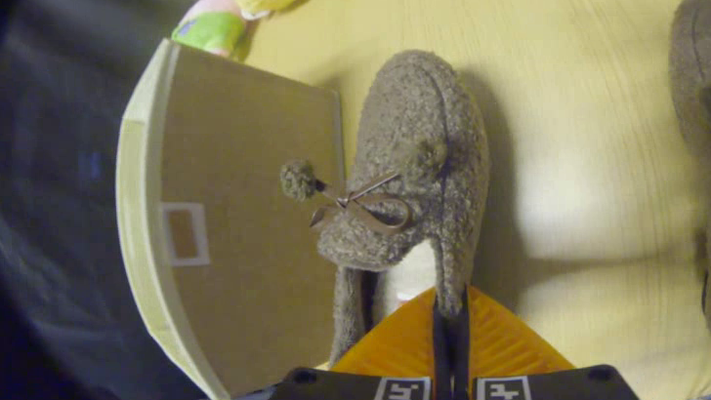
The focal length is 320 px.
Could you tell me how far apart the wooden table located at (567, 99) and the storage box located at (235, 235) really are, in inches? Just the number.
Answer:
9.5
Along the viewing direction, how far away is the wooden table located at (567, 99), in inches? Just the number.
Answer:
6.5
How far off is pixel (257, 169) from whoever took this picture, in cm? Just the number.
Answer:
22.2
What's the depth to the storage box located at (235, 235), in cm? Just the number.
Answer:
20.2
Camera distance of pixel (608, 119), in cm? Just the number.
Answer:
14.8
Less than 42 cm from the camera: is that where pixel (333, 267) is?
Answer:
Yes
